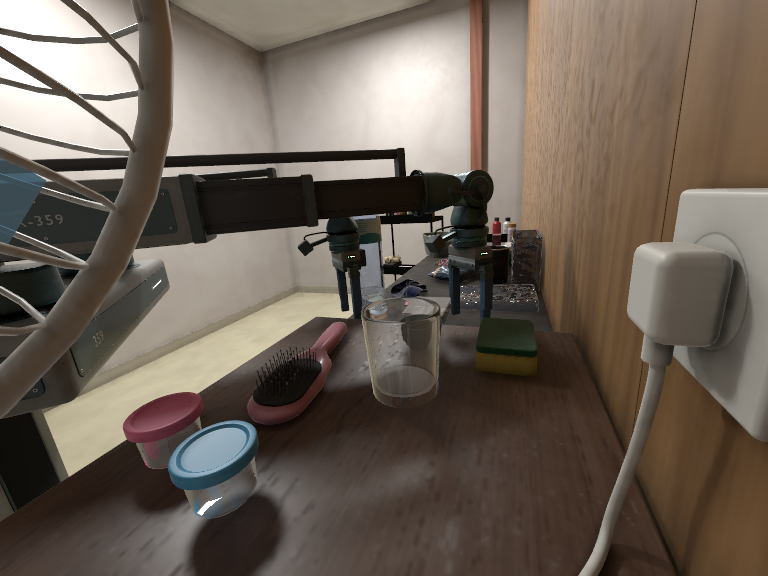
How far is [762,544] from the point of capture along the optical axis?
4.64 inches

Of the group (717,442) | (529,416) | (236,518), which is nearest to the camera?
(717,442)

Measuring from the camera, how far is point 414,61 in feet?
9.061

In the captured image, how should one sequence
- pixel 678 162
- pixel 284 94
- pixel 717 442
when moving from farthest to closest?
1. pixel 284 94
2. pixel 678 162
3. pixel 717 442

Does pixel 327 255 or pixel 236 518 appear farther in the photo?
pixel 327 255

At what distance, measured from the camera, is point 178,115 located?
2.443 metres

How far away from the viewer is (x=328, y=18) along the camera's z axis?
2.733 m

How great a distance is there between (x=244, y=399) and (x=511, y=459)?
272mm

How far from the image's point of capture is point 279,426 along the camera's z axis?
0.305 metres

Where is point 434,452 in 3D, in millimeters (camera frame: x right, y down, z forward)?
(41, 132, 259)

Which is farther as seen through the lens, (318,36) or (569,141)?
(318,36)

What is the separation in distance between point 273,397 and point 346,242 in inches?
15.29

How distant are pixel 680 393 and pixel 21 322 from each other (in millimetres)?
605

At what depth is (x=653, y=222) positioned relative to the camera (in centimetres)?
21.4

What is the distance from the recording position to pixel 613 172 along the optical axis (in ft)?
0.985

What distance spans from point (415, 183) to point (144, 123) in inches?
18.20

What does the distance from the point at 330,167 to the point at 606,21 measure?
10.508 feet

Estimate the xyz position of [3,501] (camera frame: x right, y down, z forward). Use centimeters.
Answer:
(-62.8, 35.3, 53.2)

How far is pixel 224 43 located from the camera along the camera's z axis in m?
2.815

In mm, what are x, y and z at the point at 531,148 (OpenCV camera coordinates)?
(709, -670, 1549)

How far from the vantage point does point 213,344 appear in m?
2.512

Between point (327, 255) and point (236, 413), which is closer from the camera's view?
point (236, 413)

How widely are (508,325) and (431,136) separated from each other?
2.845 m
